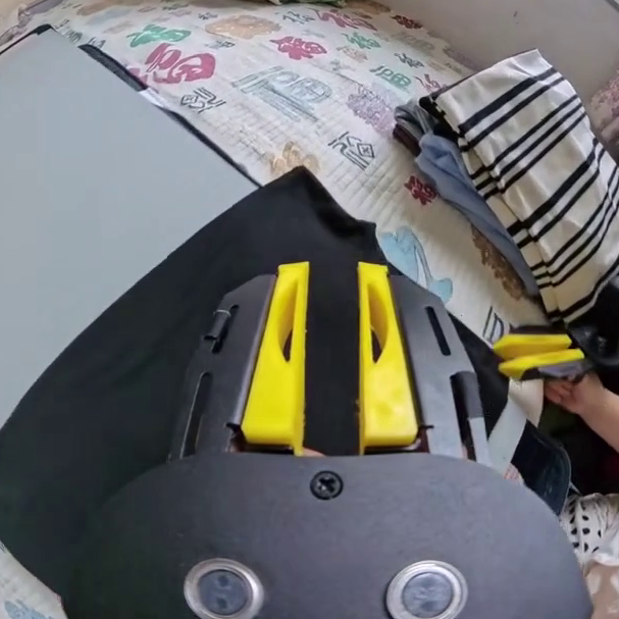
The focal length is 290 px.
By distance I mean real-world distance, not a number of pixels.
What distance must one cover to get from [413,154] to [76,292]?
0.715 metres

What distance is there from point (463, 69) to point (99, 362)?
1.487m

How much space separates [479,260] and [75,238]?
0.751m

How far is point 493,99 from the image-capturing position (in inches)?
15.43

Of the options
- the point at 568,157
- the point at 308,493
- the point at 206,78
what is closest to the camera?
the point at 308,493

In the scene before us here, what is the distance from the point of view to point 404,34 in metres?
0.817

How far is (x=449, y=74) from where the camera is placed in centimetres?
75.8

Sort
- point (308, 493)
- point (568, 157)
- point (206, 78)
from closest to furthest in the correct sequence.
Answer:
point (308, 493)
point (568, 157)
point (206, 78)

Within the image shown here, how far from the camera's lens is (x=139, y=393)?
1.111 ft

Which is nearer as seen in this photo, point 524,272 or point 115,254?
point 115,254

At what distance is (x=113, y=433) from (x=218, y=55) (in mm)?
892

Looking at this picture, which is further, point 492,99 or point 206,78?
point 206,78

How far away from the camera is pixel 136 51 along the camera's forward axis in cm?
52.9

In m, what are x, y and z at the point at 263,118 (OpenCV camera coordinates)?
(-0.105, -0.398, 0.517)

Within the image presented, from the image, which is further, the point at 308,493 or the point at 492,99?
the point at 492,99

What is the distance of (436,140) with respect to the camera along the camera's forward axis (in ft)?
1.552

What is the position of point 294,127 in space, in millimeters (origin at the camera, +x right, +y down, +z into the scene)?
(-38, -378, 524)

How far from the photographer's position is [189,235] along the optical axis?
407 millimetres

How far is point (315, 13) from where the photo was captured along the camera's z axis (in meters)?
0.753

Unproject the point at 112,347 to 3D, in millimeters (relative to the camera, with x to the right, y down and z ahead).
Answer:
(-270, 61, 347)

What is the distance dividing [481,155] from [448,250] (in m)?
0.199

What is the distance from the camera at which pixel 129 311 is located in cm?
36.3

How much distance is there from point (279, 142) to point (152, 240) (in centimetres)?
31.1
